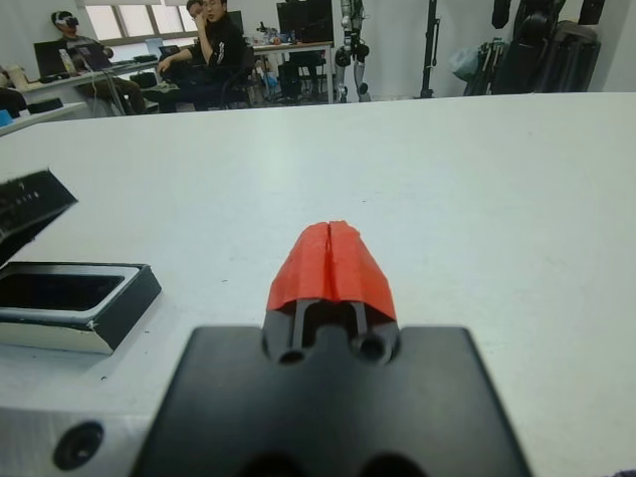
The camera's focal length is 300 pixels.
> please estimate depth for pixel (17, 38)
76.1in
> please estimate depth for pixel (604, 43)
67.8in
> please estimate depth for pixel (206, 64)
85.2in
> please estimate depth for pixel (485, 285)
6.5in
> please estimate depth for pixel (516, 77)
55.0in
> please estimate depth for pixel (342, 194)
11.1in
